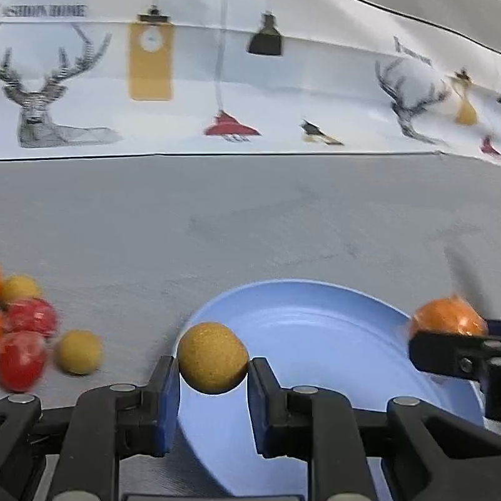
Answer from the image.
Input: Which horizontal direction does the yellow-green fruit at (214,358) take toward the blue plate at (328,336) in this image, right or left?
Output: Right
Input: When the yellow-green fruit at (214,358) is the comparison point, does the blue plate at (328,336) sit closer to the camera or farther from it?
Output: Farther
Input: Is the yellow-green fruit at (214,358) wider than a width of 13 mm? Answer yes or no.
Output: Yes
